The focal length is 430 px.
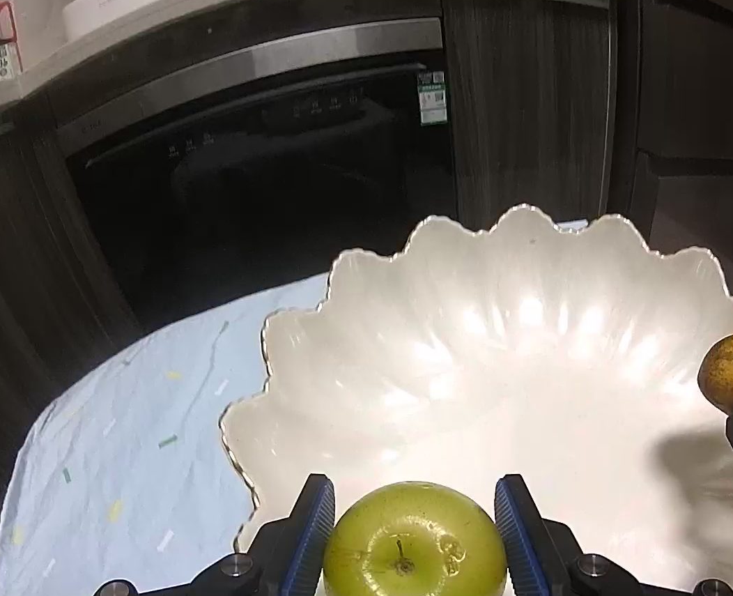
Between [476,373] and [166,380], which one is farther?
[166,380]

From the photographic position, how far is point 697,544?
0.12m

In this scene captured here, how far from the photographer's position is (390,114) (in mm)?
613

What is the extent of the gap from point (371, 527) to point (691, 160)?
88.9cm

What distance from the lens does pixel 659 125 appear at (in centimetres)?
58.9

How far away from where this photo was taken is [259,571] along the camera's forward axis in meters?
0.07

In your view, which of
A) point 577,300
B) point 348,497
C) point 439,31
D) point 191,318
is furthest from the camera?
point 439,31

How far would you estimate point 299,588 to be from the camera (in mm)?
70

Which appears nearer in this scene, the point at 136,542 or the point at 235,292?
the point at 136,542

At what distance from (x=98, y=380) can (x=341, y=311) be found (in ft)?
0.78

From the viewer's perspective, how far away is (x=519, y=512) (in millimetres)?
84

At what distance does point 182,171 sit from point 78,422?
42.4cm

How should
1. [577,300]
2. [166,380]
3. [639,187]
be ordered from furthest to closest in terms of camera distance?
[639,187] → [166,380] → [577,300]

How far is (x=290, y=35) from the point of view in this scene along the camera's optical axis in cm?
51.9

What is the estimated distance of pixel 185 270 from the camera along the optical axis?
26.39 inches

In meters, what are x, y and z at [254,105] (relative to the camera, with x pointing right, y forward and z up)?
(-0.164, 0.563, 0.282)

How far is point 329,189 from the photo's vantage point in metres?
0.66

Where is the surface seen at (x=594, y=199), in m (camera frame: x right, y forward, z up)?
(0.448, 0.762, 0.217)

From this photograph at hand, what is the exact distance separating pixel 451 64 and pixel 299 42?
0.751ft

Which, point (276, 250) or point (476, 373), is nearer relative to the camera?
point (476, 373)

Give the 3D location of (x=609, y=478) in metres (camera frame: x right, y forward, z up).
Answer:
(0.119, 0.171, -0.085)

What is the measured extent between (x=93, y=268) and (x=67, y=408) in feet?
1.32

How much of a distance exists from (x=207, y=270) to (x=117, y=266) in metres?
0.16
